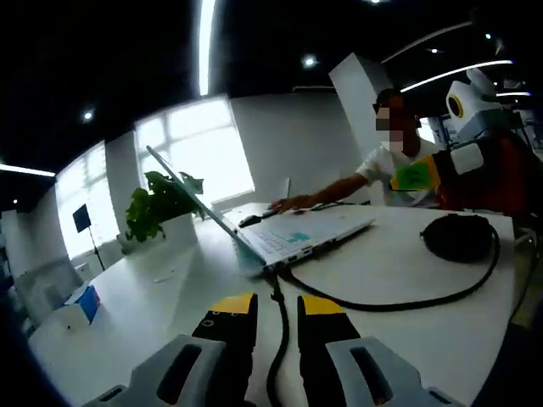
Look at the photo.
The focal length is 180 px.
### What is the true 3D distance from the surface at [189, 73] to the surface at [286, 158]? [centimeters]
218.1 cm

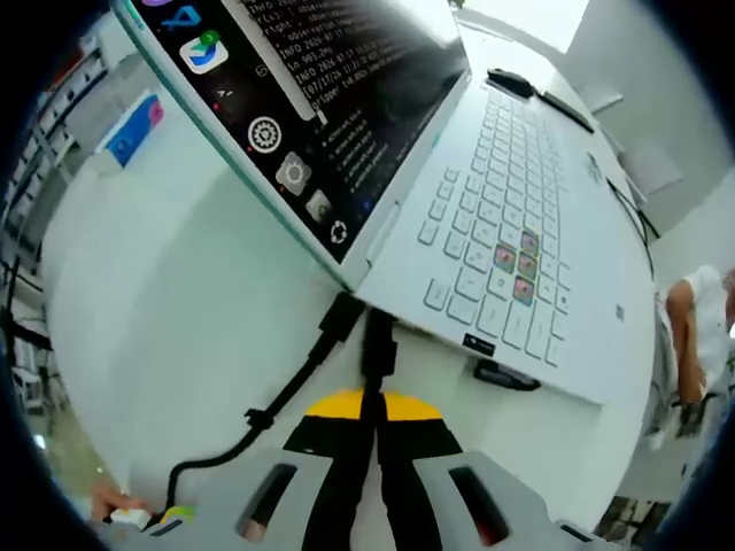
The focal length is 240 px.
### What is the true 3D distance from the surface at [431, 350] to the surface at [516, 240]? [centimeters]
9.0 cm

